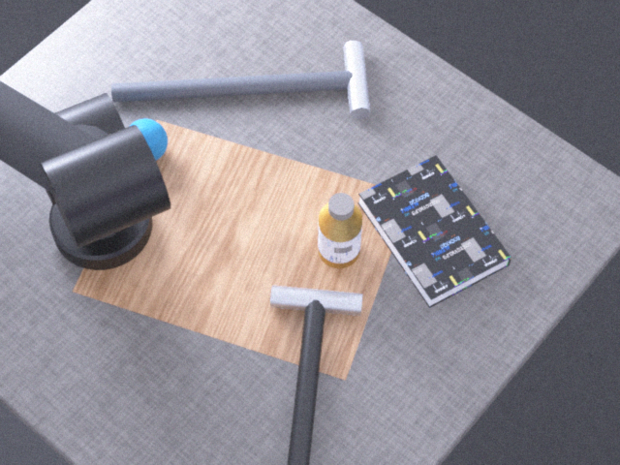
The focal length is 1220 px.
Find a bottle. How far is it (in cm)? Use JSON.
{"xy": [339, 232], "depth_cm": 144.1}
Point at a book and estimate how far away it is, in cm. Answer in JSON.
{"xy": [433, 231], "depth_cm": 151.4}
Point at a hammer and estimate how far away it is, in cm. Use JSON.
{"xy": [310, 355], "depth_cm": 143.2}
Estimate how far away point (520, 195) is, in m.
1.567
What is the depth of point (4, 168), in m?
1.586
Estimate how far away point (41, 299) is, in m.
1.495
